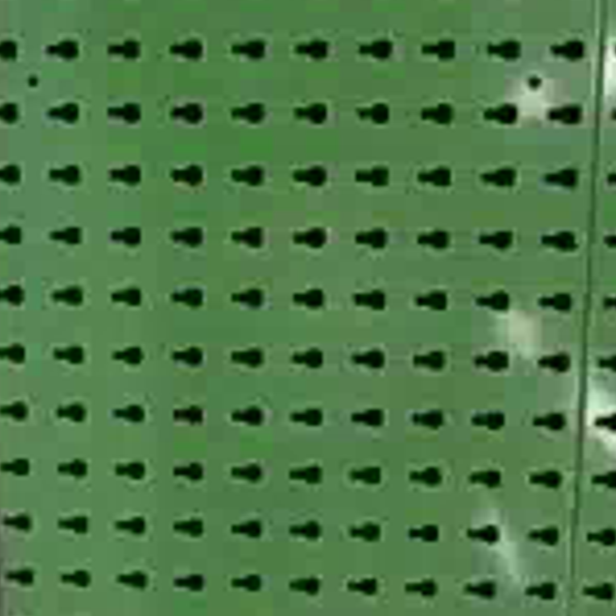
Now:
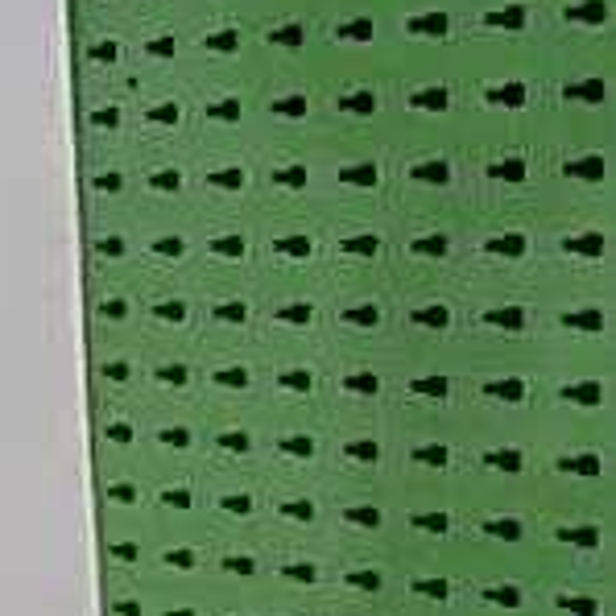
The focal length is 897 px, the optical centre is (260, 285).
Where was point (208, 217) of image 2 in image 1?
[108, 210]
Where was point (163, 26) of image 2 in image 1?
[65, 31]
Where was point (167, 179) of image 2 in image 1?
[67, 174]
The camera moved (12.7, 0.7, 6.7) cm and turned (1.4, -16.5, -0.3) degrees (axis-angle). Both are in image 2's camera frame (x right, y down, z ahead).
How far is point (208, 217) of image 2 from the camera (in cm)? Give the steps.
Same point in image 1: (108, 210)
Lens distortion: small
Corrected for the turn = (108, 210) rotated by (-1.4, 16.5, 0.3) degrees = (369, 233)
Parallax in x = 369 - 208 = 161 px
Pixels from centre = 369 - 260 = 109 px
Depth = (focal length × move right - pixels from centre × move ahead) / parallax = (897 × 12.7 - 109 × 6.7) / 161 = (11391.9 - 730.3) / 161 = 10661.6 / 161 = 66.2 cm
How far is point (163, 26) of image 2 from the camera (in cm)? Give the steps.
Same point in image 1: (65, 31)
Lens distortion: small
Corrected for the turn = (65, 31) rotated by (-1.4, 16.5, 0.3) degrees = (328, 59)
Parallax in x = 328 - 163 = 165 px
Pixels from centre = 328 - 260 = 68 px
Depth = (focal length × move right - pixels from centre × move ahead) / parallax = (897 × 12.7 - 68 × 6.7) / 165 = (11391.9 - 455.6) / 165 = 10936.3 / 165 = 66.3 cm
